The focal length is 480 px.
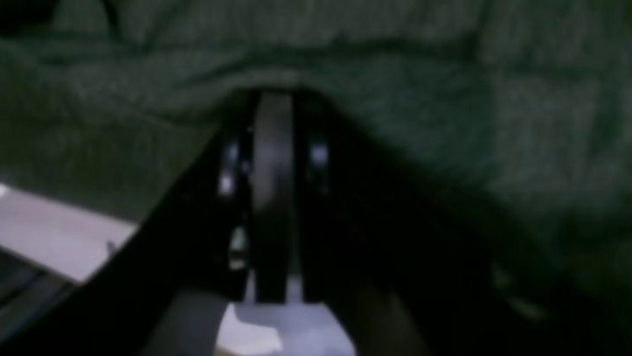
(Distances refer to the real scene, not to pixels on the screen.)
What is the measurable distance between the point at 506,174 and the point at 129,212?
0.376ft

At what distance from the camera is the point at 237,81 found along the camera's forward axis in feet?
0.412

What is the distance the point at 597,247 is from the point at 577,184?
20 mm

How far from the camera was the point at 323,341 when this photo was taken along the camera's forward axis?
0.168 meters

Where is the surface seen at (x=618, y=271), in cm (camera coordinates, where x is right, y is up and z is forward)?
(7.5, -2.3, 12.5)

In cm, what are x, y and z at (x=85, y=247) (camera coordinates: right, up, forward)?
(-8.8, -2.6, 17.7)

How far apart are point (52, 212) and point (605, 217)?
0.177 metres

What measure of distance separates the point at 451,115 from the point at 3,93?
0.435 ft

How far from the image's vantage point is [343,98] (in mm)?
121

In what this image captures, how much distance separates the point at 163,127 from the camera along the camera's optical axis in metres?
0.140

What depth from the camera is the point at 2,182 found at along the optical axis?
0.523 feet

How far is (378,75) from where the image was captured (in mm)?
120

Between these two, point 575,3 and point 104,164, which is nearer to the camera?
point 575,3

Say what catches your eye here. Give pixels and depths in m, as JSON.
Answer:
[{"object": "fabric", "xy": [423, 28], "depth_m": 0.115}]

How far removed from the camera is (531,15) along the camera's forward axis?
0.359 ft

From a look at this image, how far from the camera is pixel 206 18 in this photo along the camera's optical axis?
0.125 m
